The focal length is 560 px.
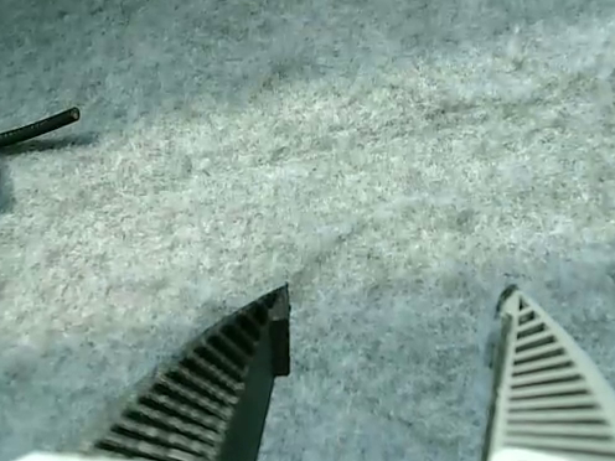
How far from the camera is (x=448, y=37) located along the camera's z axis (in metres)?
0.19

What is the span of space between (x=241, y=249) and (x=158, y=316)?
0.03 meters

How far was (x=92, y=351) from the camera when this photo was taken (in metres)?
0.17

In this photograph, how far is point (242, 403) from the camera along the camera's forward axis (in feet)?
0.32

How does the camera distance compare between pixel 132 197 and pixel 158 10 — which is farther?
pixel 158 10

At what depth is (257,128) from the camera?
7.50 inches

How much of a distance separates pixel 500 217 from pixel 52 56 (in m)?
0.18

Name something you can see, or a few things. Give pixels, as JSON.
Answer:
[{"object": "cord stub", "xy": [32, 129]}]

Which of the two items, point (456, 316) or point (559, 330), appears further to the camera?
point (456, 316)

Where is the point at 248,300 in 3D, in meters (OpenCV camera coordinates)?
(-0.017, 0.021, 0.166)

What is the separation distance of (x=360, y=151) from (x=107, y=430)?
11.9 cm

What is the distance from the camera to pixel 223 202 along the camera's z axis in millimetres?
181

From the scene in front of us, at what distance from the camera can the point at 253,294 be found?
166 millimetres

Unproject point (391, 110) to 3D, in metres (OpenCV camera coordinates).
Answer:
(0.028, -0.039, 0.184)

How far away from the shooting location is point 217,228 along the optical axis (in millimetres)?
177

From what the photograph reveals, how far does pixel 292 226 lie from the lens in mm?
173

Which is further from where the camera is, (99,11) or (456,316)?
(99,11)

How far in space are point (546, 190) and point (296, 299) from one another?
80 mm
